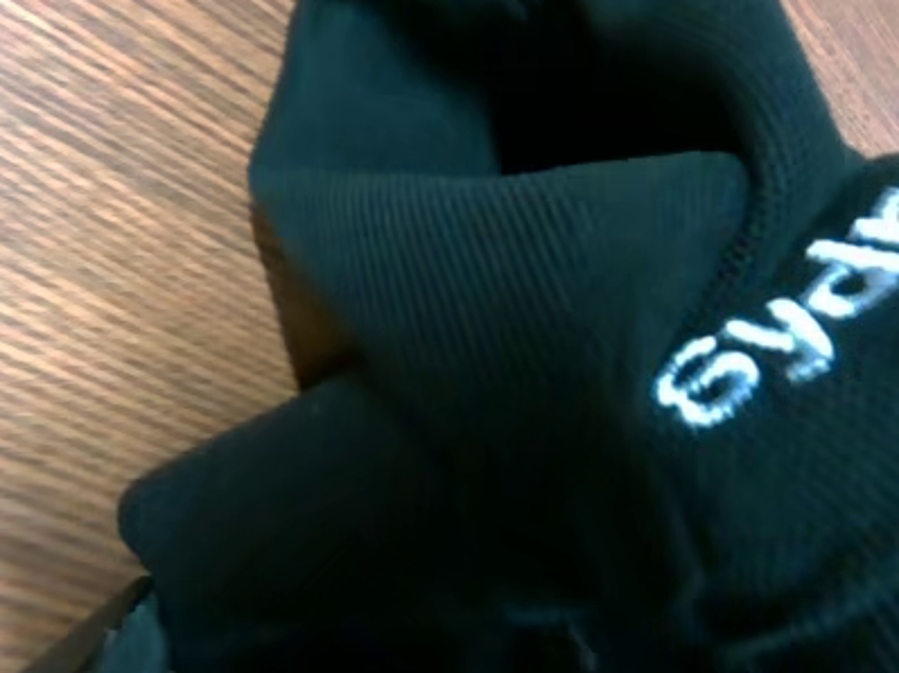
how far to strafe and how far to raise or lower to aim at the small white logo
Answer in millimetres.
Answer:
right 39 mm / up 35 mm
Which way must you shift to be aligned with the dark cloth located at <565, 193>: left or right?
Answer:
right
Forward gap along the gripper's axis between gripper tips and the dark cloth located at <565, 193> (millimetres)?
Answer:
14 mm
